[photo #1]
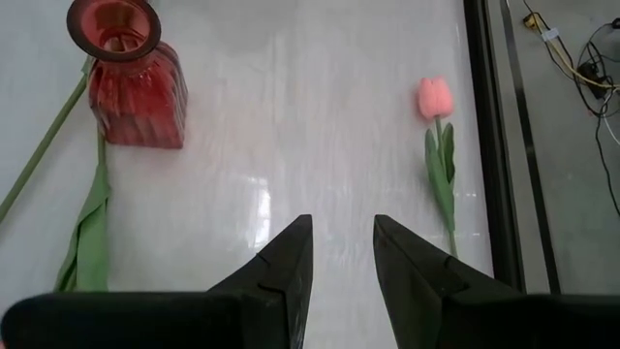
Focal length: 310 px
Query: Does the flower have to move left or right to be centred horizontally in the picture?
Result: left
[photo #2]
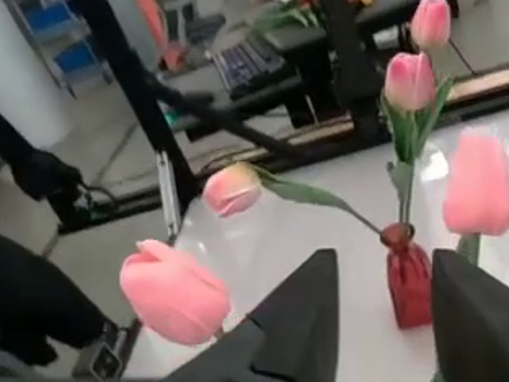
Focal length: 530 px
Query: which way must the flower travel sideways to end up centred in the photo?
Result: left
